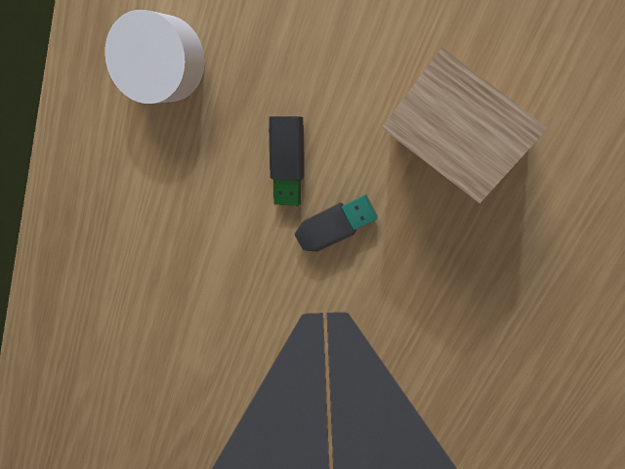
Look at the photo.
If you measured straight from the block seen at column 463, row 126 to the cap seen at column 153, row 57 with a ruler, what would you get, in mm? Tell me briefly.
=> Somewhere around 131 mm.
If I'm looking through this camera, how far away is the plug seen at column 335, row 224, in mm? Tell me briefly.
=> Roughly 228 mm.
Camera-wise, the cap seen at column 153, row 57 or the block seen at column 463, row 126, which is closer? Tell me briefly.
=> The block, it seems.
